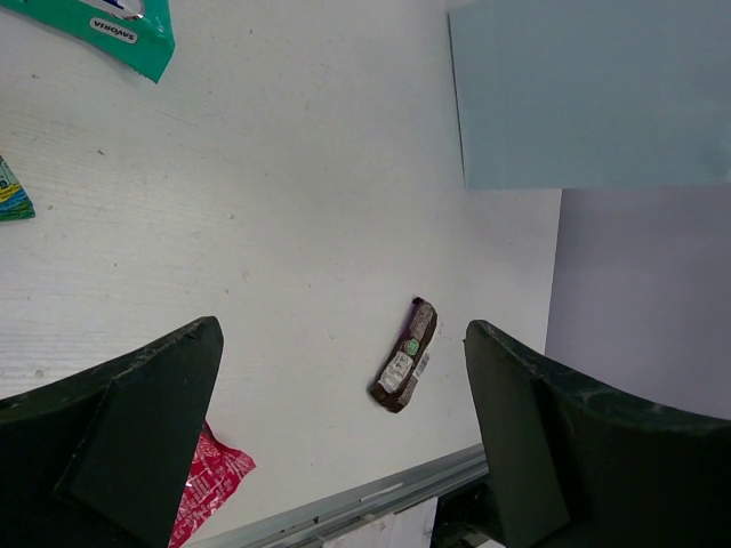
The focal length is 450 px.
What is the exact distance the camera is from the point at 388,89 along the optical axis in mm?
448

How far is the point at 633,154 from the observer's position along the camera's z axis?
0.419m

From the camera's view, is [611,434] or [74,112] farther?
[74,112]

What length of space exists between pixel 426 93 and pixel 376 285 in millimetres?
223

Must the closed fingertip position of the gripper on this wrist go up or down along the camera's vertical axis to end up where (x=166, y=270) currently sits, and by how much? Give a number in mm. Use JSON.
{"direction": "up", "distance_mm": 22}

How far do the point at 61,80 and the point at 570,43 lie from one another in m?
0.423

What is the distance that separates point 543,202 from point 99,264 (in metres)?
0.685

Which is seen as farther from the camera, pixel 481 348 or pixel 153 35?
pixel 153 35

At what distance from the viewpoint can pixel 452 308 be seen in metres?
0.569

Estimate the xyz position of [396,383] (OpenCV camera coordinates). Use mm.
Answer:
(42, 109, 467)

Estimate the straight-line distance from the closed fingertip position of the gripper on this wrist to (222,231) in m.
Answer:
0.208

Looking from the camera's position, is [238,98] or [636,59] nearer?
[238,98]

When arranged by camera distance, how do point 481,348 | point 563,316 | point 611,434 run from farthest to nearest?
point 563,316 > point 481,348 > point 611,434

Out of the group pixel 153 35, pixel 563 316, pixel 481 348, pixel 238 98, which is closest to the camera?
pixel 481 348

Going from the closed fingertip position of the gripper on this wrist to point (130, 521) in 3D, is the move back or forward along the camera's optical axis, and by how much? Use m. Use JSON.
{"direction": "back", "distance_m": 0.057}

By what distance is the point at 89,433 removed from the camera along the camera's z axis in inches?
3.08

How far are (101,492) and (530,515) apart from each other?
8.5cm

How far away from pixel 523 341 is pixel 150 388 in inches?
28.50

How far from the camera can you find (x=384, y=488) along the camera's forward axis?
0.501 metres

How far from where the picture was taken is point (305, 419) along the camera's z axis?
40.2 cm

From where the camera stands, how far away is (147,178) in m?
0.286

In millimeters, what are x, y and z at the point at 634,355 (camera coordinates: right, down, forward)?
(483, 134, 773)

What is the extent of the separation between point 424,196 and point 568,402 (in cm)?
44.5

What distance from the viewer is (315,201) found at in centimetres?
39.0

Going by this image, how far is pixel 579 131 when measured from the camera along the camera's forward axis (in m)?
0.446

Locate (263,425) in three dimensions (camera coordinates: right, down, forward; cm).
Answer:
(-7.7, 12.1, 36.8)

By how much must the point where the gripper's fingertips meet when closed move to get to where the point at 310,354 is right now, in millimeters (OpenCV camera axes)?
(-36, 51, 250)
